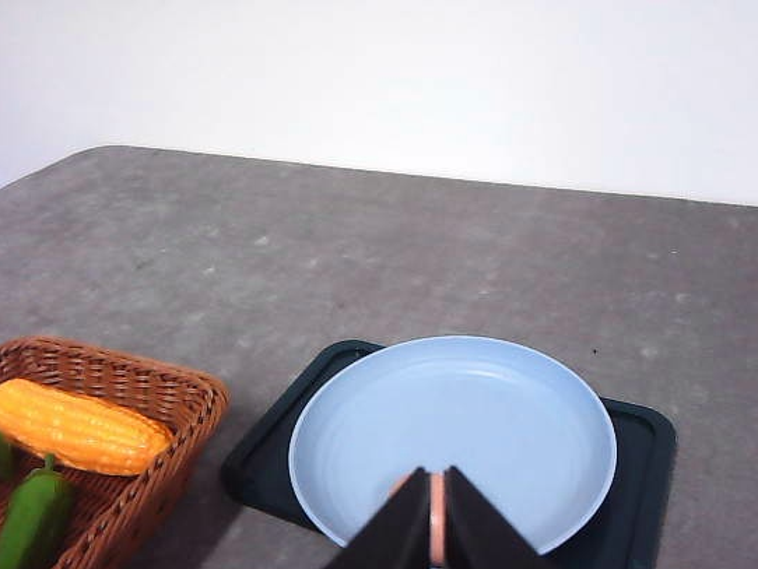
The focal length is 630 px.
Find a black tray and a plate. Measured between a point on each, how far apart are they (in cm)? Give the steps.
Black tray: at (607, 558), depth ≈ 34.8 cm
Plate: at (485, 406), depth ≈ 44.0 cm
Gap across the image ≈ 9.4 cm
Depth gap = 44.0 − 34.8 = 9.2 cm
Distance = √(gap across the image² + depth gap²) = √(9.4² + 9.2²) = 13.2 cm
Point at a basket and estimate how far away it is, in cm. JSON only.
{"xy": [119, 510], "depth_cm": 32.6}
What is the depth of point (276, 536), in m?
0.38
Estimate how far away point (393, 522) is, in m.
0.10
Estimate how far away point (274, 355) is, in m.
0.52
